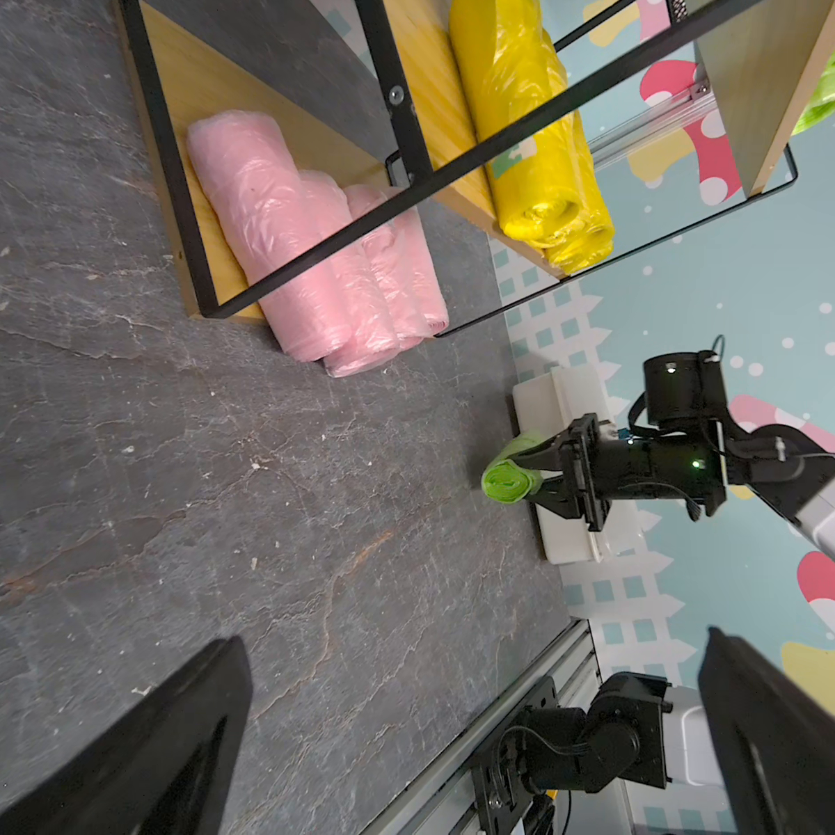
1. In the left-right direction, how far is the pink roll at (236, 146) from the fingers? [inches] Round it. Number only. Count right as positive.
-6
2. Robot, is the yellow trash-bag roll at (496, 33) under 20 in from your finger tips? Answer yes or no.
yes
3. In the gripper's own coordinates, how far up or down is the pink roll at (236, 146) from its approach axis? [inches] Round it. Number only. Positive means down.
-4
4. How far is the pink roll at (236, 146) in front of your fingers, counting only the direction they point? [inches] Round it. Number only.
10
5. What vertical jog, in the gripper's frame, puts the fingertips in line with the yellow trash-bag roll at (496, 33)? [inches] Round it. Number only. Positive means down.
-6
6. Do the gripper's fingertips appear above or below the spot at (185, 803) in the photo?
above
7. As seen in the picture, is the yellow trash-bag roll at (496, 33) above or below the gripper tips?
above
